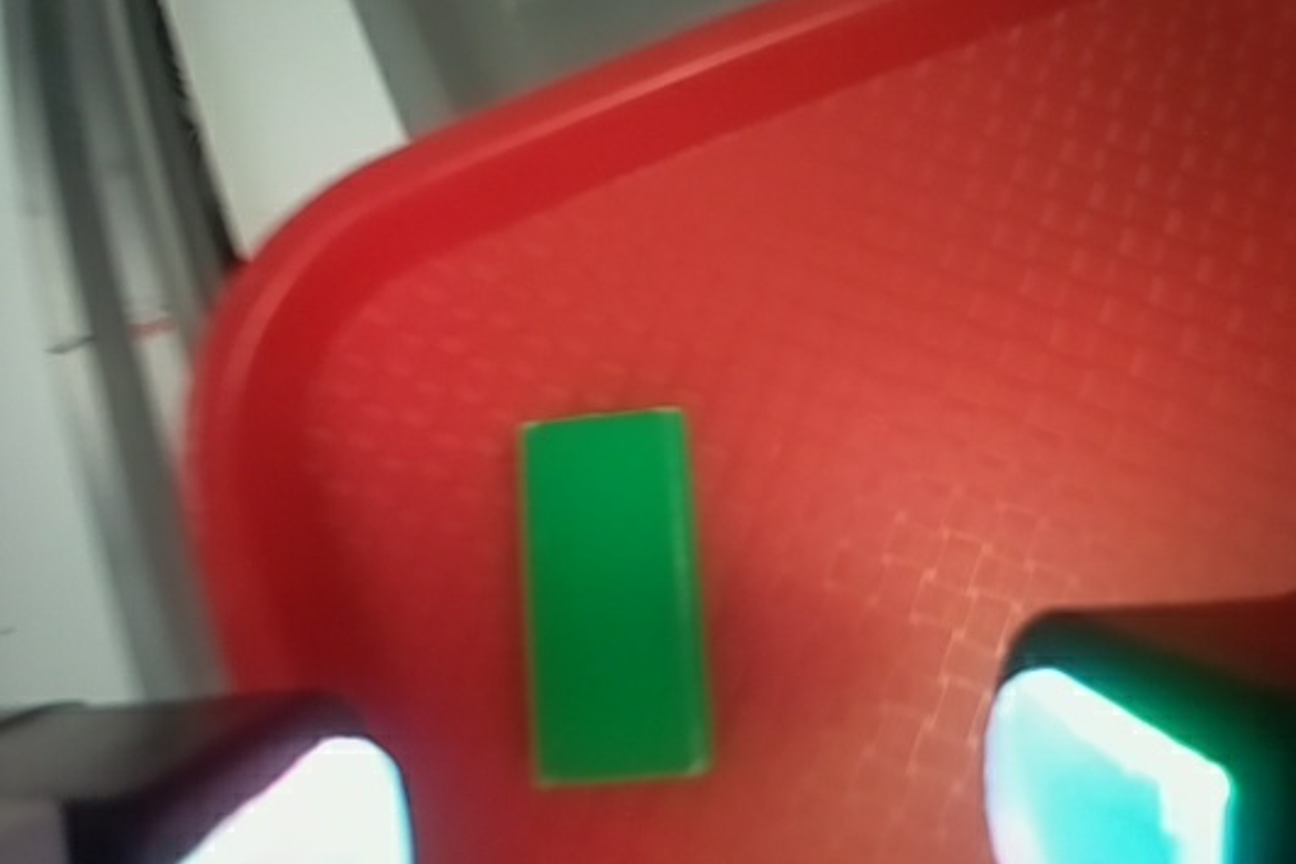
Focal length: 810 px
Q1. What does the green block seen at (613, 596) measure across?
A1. 29 millimetres.

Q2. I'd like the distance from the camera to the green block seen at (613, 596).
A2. 134 millimetres.

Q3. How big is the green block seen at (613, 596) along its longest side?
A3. 60 millimetres.

